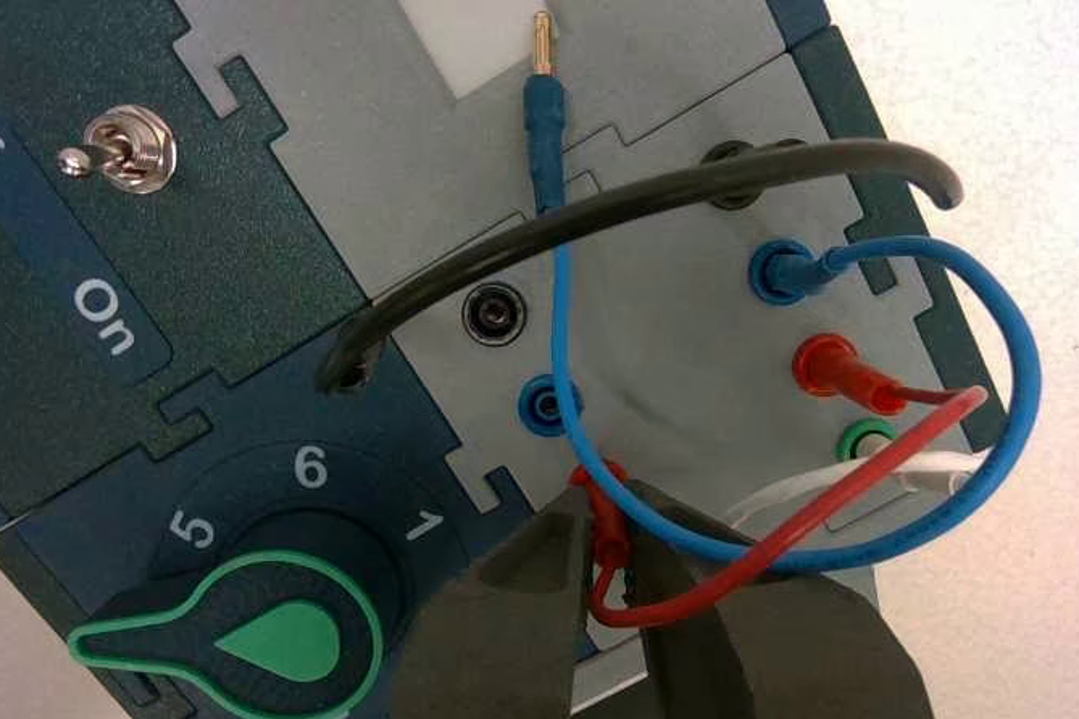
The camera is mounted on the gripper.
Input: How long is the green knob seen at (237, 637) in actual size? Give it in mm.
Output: ~55 mm.
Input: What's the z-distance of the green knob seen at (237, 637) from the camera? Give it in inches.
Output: ~5 in.
